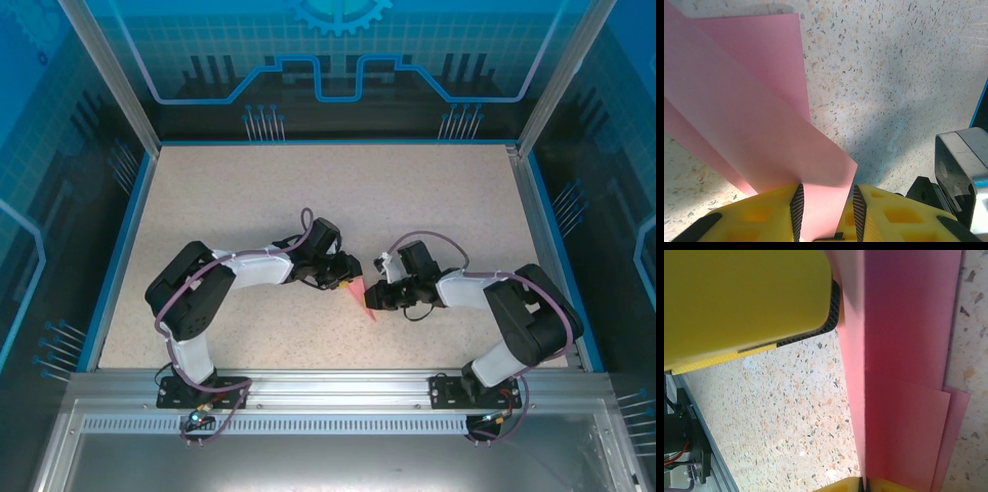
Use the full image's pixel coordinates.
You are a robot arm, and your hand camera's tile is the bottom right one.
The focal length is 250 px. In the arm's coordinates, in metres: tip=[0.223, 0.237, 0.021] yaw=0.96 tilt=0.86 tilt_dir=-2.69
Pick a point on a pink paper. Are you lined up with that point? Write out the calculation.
Pink paper: at (903, 371)
Where the gripper would land if it went straight down: (889, 477)
Offset right in the picture ≈ 0.015 m
Offset up in the picture ≈ 0.043 m
Picture right, in the arm's axes = (cos(yaw), sin(yaw)) = (cos(0.96), sin(0.96)) = (0.574, 0.819)
Picture up, in the arm's axes = (-sin(yaw), cos(yaw)) = (-0.819, 0.574)
Move = offset right × picture right + offset up × picture up = 0.015 × (0.574, 0.819) + 0.043 × (-0.819, 0.574) = (-0.027, 0.037) m
New position = tip + move = (0.223, 0.237) + (-0.027, 0.037) = (0.196, 0.274) m
Length of the move = √((-0.027)² + 0.037²) = 0.046 m
Lined up (within 0.02 m)? 0.046 ≥ 0.02, so no
